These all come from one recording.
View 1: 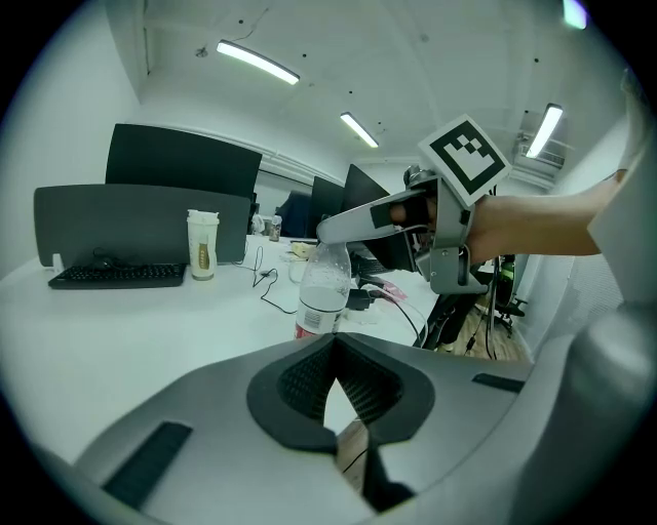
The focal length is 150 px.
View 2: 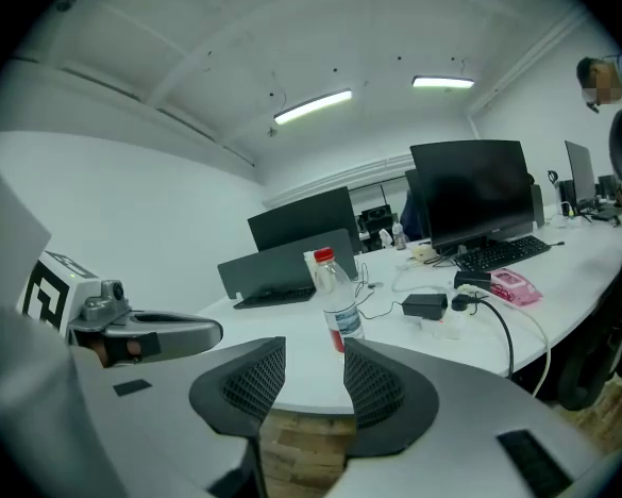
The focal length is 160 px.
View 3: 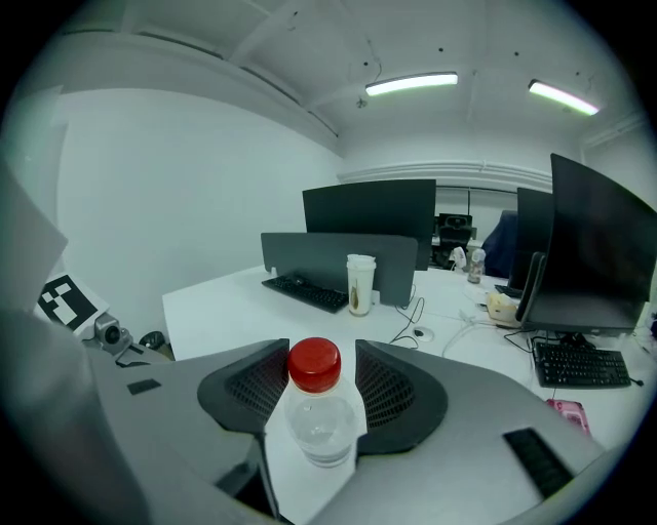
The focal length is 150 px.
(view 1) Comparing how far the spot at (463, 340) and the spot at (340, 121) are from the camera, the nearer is the spot at (463, 340).
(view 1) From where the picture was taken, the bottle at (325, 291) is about 179 mm away.
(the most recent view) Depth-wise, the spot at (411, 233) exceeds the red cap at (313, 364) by 457 mm.
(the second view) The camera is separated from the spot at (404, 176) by 2899 mm.
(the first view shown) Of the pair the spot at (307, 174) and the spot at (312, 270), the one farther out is the spot at (307, 174).
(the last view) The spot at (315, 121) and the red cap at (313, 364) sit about 3412 mm from each other.
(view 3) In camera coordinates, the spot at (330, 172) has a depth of 2620 mm.
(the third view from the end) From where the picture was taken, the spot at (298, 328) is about 205 mm away.
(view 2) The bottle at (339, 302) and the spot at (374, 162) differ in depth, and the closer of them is the bottle at (339, 302).
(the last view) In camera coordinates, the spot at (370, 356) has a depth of 86 mm.
